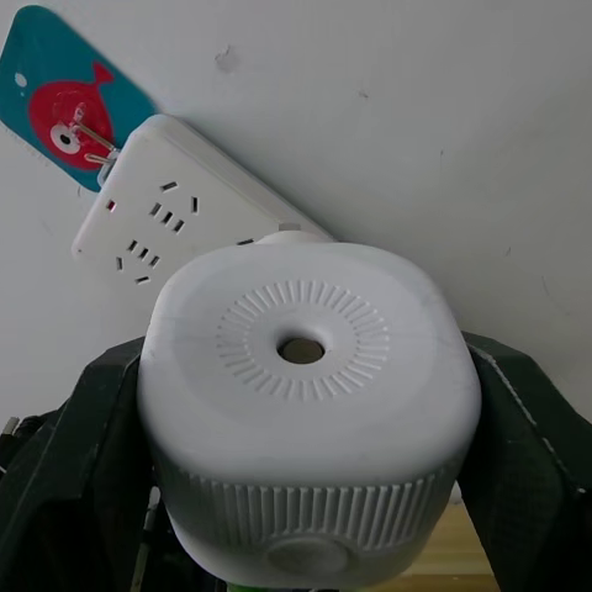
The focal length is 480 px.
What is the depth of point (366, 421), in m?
0.070
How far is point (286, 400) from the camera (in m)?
0.073
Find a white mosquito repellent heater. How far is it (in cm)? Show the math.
Position in the image: (310, 385)
Edges: (141, 410), (479, 410)
Size in pixels = 479 − 141 = 338 px
True size ≈ 5.1 cm
Distance = focal length × true size / size in pixels = 480 × 5.1 / 338 = 7.2 cm
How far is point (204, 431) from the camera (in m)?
0.068
